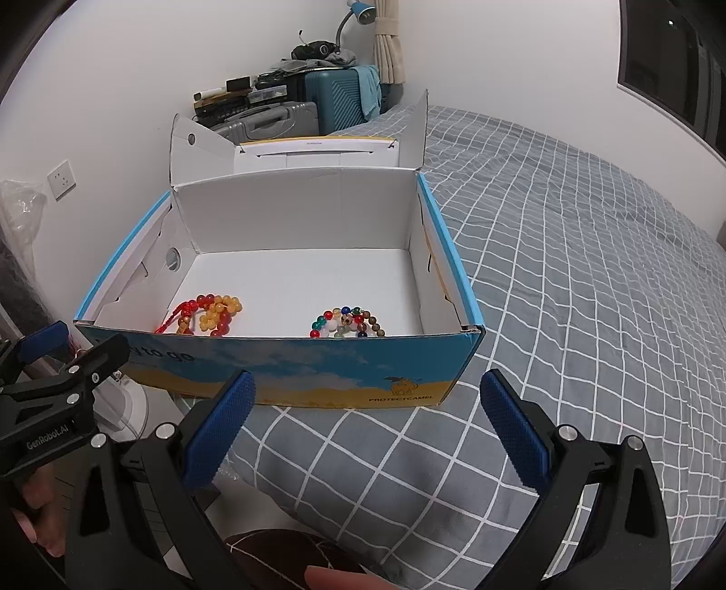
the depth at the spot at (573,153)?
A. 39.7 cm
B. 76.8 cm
B.
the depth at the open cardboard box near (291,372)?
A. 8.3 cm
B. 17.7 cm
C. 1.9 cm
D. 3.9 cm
B.
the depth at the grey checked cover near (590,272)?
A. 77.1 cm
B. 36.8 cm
B.
